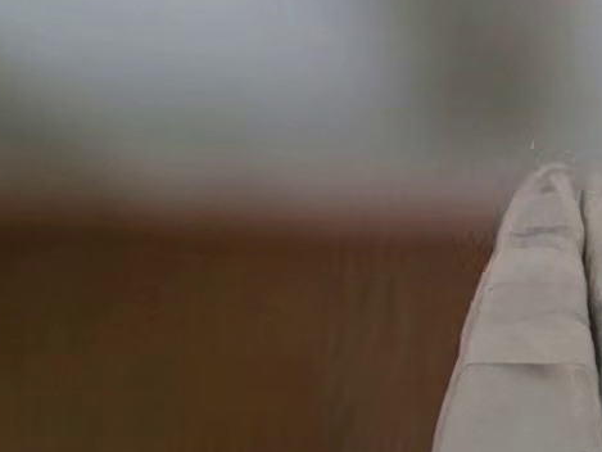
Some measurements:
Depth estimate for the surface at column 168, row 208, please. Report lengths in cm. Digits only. 86.4
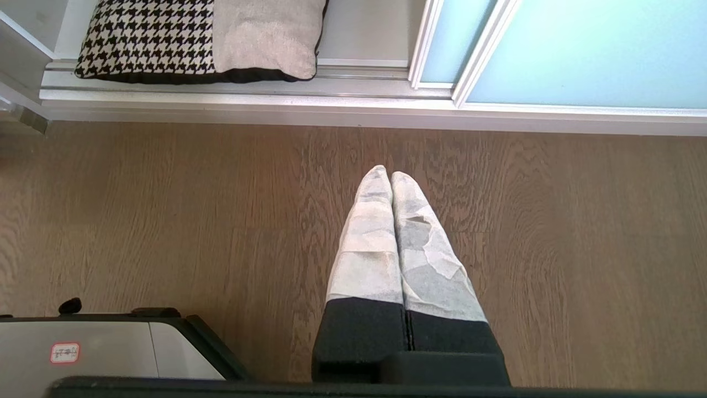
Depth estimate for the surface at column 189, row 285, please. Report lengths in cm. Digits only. 70.5
